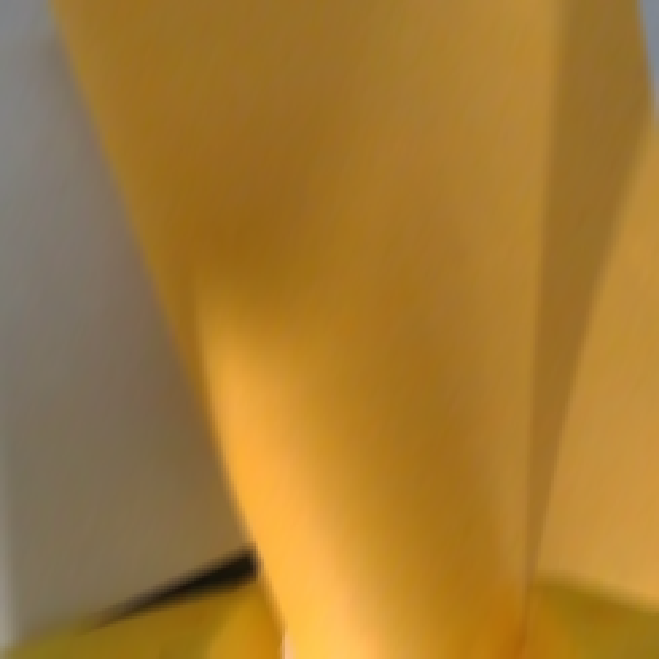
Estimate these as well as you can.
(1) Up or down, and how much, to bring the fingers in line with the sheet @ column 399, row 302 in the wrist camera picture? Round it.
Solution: Up by 4 cm.
